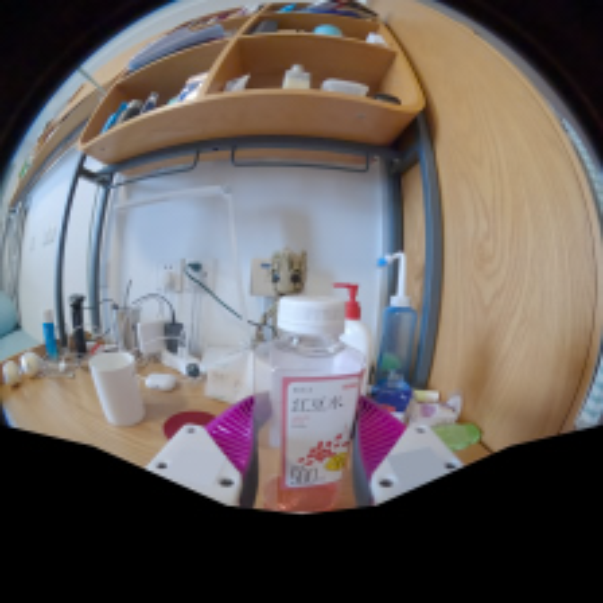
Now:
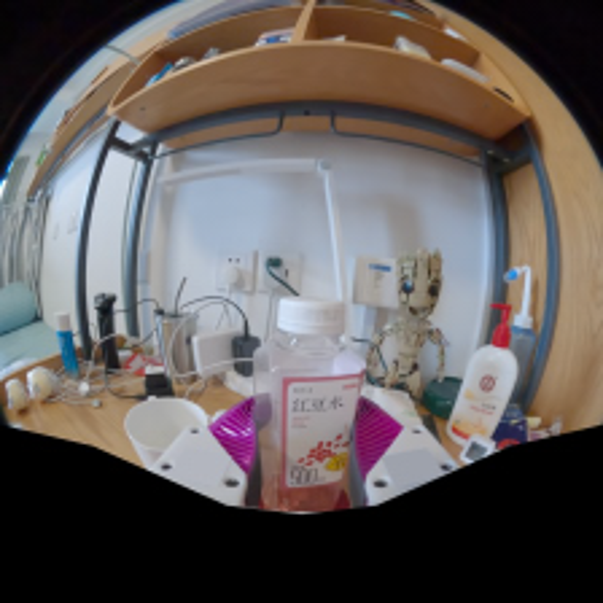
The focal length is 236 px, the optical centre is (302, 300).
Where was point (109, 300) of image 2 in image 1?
[79, 299]
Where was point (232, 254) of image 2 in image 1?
[167, 262]
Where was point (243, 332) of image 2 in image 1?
[171, 319]
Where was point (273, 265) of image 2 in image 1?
[192, 268]
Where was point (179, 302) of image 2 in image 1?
[128, 299]
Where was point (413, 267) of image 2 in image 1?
[279, 262]
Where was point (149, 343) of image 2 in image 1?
[108, 335]
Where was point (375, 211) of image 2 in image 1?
[272, 221]
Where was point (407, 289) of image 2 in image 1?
[275, 279]
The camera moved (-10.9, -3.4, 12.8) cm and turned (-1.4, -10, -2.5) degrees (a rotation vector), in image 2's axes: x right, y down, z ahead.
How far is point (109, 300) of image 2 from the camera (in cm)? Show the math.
In image 1: (79, 299)
Lens distortion: too large to triangulate
Depth by eye: about 31.9 cm
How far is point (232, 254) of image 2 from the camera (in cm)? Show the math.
In image 1: (167, 262)
Lens distortion: too large to triangulate
Depth by eye: about 45.4 cm
